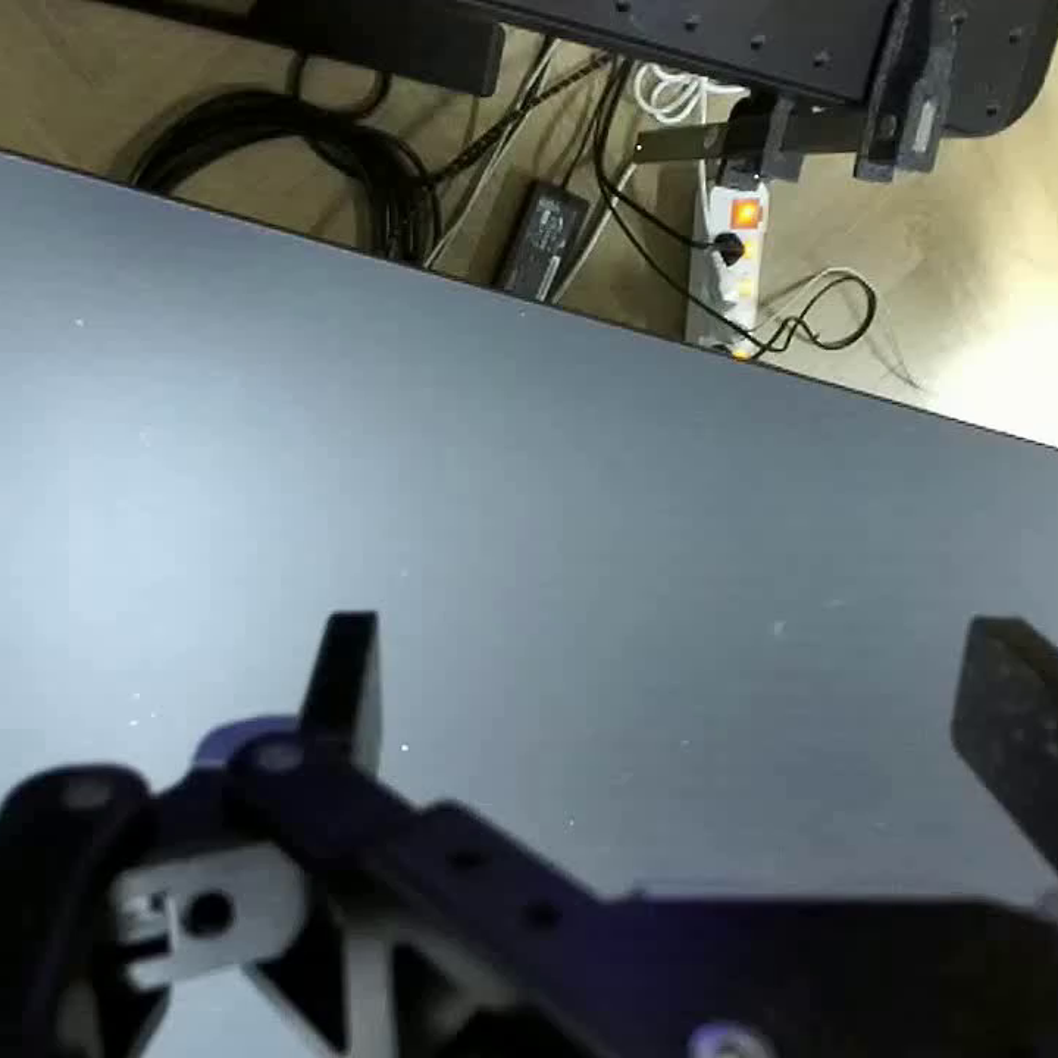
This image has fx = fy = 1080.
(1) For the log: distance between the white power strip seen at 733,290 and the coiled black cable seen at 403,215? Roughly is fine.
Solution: 0.45 metres
